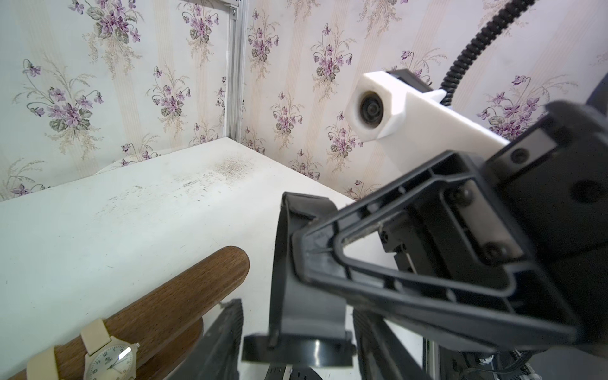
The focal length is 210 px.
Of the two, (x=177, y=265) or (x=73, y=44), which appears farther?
(x=73, y=44)

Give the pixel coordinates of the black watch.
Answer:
(289, 289)

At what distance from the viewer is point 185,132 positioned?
0.678 meters

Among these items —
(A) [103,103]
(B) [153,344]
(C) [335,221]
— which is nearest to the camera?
(C) [335,221]

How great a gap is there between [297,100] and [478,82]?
0.461 m

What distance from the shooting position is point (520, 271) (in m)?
0.068

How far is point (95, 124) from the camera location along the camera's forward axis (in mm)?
475

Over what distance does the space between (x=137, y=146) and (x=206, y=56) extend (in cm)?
31.7

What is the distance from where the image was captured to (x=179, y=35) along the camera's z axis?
1.830ft

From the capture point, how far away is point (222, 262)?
27.1 cm

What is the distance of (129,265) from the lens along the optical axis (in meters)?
0.328

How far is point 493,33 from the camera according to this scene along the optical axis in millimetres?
111

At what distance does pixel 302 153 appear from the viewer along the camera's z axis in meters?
0.743

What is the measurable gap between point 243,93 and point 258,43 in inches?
6.46

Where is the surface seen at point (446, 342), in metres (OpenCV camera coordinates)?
(0.051, 0.051, 0.075)

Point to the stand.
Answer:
(184, 295)

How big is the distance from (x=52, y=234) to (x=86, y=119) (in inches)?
9.66

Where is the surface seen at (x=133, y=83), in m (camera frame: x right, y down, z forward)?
(-0.400, -0.235, 0.512)

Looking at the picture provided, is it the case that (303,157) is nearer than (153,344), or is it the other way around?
(153,344)
